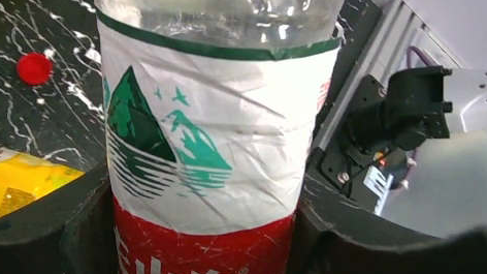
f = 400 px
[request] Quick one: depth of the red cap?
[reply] 424 mm
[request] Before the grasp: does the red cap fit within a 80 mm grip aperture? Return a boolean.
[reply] true
